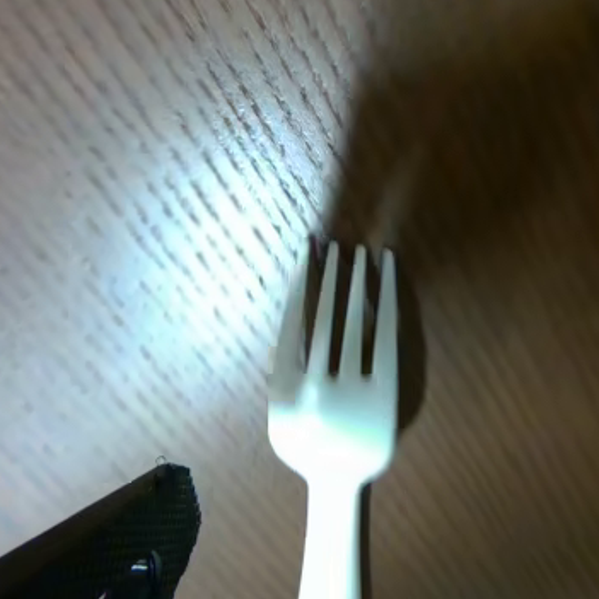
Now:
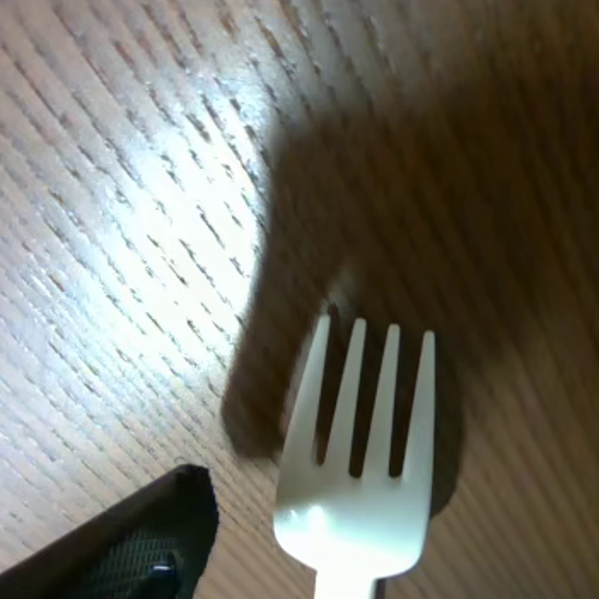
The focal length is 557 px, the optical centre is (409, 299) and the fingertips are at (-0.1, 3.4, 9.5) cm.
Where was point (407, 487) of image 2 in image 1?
[376, 383]
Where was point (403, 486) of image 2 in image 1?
[373, 383]
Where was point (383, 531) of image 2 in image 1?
[360, 429]
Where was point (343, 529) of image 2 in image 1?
[326, 425]
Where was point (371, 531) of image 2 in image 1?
[350, 429]
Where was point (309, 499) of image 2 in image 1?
[297, 399]
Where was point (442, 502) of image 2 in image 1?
[412, 409]
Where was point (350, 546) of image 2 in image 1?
[333, 442]
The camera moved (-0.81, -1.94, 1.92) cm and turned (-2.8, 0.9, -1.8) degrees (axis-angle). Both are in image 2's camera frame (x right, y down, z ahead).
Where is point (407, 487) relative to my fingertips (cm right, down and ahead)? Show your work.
In image 1: (376, 383)
Lens distortion: small
With the camera's turn undone = (376, 383) rotated by (2.8, -0.9, 1.8) degrees = (365, 354)
Shift in y = 354 - 487 = -133 px
Pixels from centre = 354 - 299 = 55 px
Depth = (focal length · move down - pixels from centre · move ahead) / shift = (557 · (-1.94) - 55 · 1.92) / (-133) = (-1080.58 - 105.6) / (-133) = -1186.18 / (-133) = 8.9 cm
Right of the camera = (x - centre x) · depth / focal length = (407 - 409) · 8.9 / 557 = 0.0 cm
Down from the camera = (y - centre y) · depth / focal length = (487 - 299) · 8.9 / 557 = 3.0 cm
From the fingertips = (right, down, depth) - fingertips = (0.0, 3.0, 8.9) - (-0.1, 3.4, 9.5) = (0.1, -0.4, -0.6) cm
If I closed now, would that point be between the fingertips? yes
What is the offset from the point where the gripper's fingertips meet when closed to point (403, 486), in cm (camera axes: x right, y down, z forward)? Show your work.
In image 1: (373, 383)
Lens distortion: small
With the camera's turn undone = (373, 383) rotated by (2.8, -0.9, 1.8) degrees = (362, 354)
Shift in y = 354 - 486 = -132 px
Pixels from centre = 354 - 299 = 55 px
Depth = (focal length · move down - pixels from centre · move ahead) / shift = (557 · (-1.94) - 55 · 1.92) / (-132) = (-1080.58 - 105.6) / (-132) = -1186.18 / (-132) = 9.0 cm
Right of the camera = (x - centre x) · depth / focal length = (403 - 409) · 9.0 / 557 = -0.1 cm
Down from the camera = (y - centre y) · depth / focal length = (486 - 299) · 9.0 / 557 = 3.0 cm
From the fingertips = (right, down, depth) - fingertips = (-0.1, 3.0, 9.0) - (-0.1, 3.4, 9.5) = (0.0, -0.4, -0.5) cm
If I closed now, would that point be between the fingertips? yes
